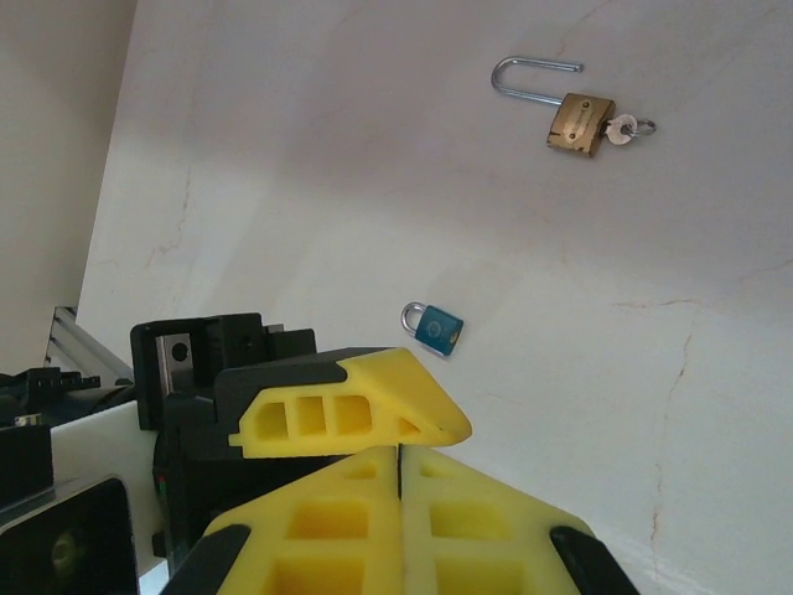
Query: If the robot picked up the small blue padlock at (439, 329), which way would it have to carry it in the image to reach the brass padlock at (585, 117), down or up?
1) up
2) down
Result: 1
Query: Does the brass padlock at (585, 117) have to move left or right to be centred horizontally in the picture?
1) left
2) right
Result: 1
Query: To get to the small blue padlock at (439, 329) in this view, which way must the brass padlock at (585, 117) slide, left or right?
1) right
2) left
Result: 2
